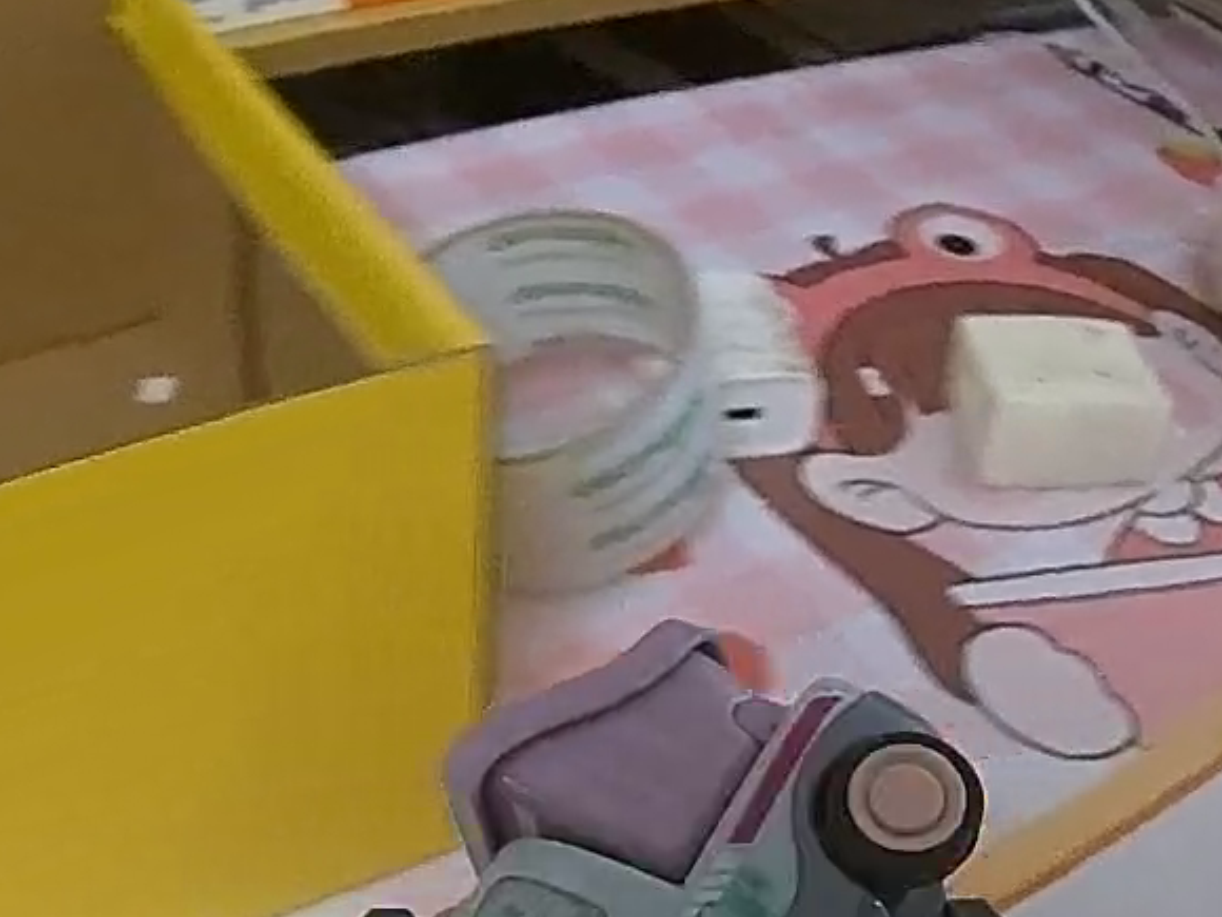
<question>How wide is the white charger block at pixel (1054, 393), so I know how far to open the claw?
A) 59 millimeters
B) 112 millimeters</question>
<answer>A) 59 millimeters</answer>
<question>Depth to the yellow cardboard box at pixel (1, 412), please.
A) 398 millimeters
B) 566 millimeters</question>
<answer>A) 398 millimeters</answer>
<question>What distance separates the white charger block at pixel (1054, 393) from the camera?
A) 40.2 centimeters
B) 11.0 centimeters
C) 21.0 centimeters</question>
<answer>A) 40.2 centimeters</answer>
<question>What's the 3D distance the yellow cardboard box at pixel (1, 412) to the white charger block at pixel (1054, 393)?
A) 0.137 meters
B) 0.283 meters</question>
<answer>B) 0.283 meters</answer>
